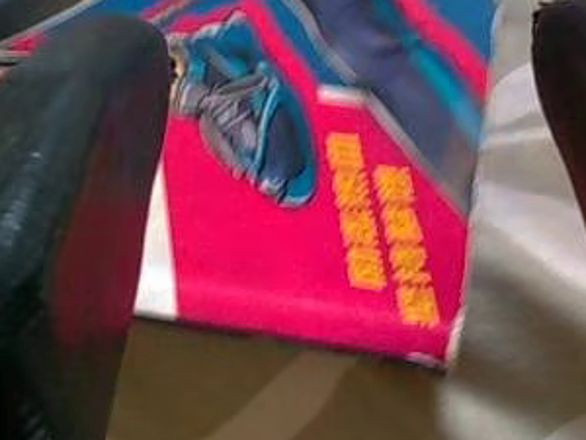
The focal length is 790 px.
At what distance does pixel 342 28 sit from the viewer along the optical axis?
0.15 meters

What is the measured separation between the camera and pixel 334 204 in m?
0.14

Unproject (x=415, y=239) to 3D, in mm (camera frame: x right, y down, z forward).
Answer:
(22, 3, 139)

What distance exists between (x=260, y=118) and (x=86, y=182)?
0.09 metres

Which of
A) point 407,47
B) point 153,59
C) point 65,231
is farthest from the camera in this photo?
point 407,47

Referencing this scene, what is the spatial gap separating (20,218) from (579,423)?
0.12 metres

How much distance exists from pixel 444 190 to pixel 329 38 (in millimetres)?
37

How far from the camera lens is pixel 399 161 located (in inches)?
5.56

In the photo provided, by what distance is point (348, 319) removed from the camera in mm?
140

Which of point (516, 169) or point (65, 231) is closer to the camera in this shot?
point (65, 231)

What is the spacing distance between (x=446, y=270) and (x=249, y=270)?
36 millimetres

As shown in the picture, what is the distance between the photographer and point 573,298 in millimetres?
142

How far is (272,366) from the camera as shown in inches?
6.25

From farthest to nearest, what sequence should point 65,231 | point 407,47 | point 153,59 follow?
point 407,47, point 153,59, point 65,231

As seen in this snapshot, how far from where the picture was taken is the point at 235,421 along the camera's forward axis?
0.544 ft

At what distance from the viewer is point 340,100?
0.477ft

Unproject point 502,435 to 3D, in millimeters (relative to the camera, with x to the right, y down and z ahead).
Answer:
(40, 41, 150)

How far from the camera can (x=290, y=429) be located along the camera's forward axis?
0.16m

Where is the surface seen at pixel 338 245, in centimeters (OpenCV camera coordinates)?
(0.8, 0.4, 14.2)

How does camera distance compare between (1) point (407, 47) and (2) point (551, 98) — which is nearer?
(2) point (551, 98)

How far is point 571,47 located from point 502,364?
0.07m

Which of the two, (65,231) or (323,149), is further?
(323,149)
